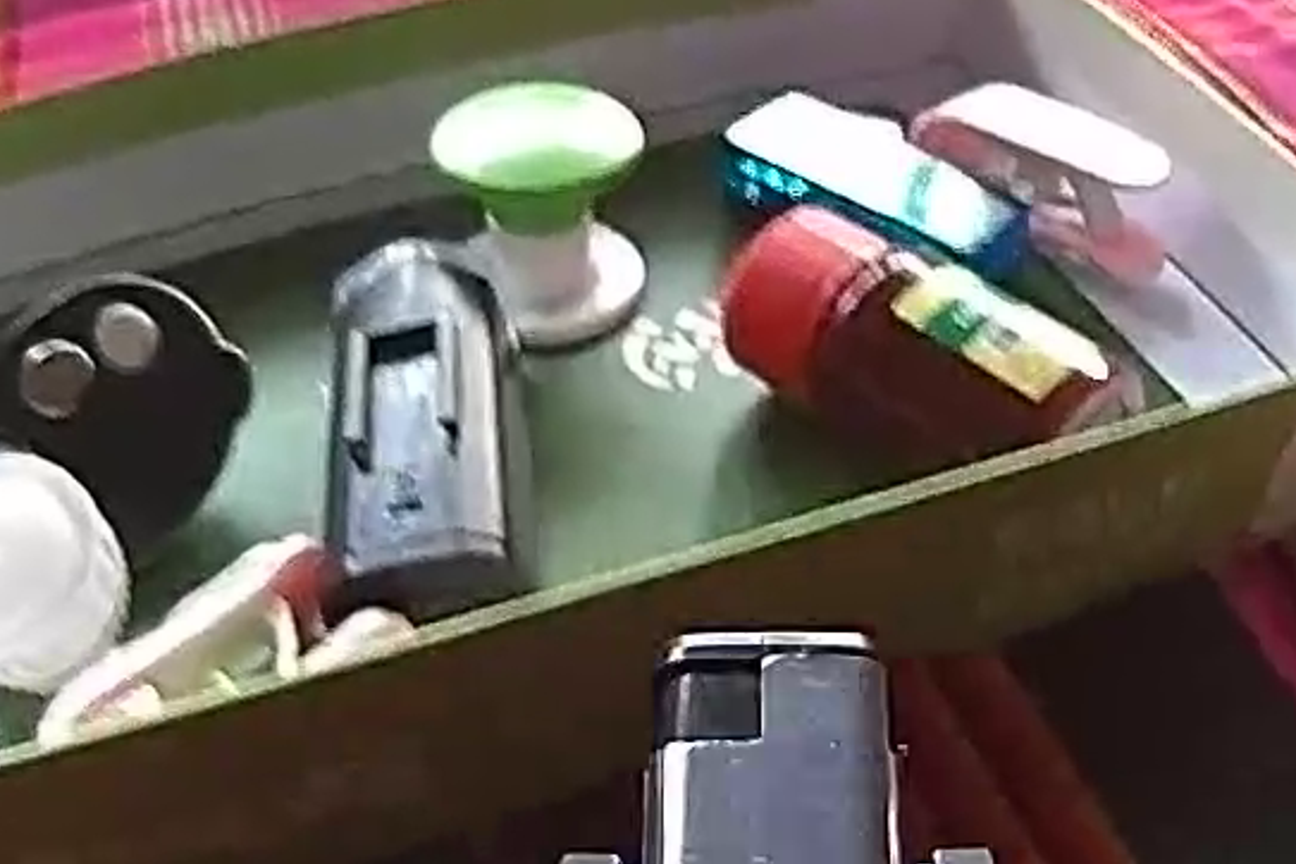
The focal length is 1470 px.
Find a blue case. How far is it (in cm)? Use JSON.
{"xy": [872, 175], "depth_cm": 24.8}
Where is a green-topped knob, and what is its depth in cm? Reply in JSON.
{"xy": [538, 163], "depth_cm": 21.9}
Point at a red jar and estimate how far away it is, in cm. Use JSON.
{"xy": [908, 330], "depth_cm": 19.6}
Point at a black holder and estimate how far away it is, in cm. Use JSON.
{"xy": [411, 426], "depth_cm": 19.1}
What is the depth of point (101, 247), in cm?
24.8
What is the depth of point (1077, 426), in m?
0.187
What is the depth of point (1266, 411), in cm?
18.7
